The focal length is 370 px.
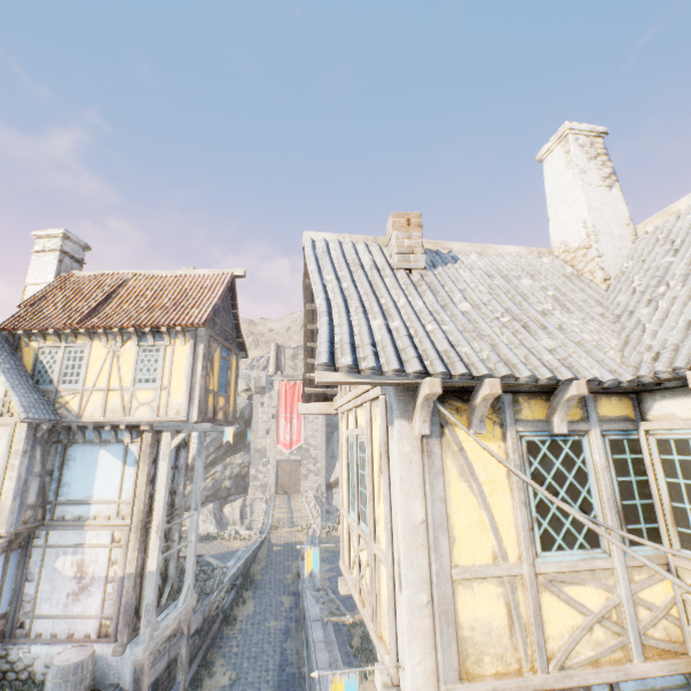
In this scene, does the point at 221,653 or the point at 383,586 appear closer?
the point at 383,586

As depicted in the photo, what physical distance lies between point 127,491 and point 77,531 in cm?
176

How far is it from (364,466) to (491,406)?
83.4 inches

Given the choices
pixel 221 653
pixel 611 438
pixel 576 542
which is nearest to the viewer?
pixel 576 542

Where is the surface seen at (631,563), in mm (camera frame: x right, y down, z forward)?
(3126, 2374, 4108)

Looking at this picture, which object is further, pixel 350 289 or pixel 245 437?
pixel 245 437

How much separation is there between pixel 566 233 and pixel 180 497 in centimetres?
1456

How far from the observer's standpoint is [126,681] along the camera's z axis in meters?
9.95

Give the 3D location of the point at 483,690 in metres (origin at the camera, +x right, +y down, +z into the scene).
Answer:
(1.29, 3.24, 3.55)

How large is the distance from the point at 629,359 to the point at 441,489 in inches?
111

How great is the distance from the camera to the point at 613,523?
4.17m

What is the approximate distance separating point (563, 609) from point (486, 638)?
900 millimetres

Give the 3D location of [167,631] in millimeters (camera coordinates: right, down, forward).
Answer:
(-5398, 8690, 11268)

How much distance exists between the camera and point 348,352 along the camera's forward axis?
151 inches

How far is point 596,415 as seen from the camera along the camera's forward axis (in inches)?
176

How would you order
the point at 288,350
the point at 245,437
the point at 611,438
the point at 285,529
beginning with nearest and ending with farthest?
the point at 611,438 < the point at 285,529 < the point at 245,437 < the point at 288,350

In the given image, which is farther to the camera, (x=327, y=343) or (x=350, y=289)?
(x=350, y=289)

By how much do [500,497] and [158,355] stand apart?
431 inches

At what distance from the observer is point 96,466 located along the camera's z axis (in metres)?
11.5

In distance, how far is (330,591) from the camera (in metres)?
15.8

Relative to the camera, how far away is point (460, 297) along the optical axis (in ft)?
17.8

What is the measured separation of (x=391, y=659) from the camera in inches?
151

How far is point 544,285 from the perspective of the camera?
6.16m
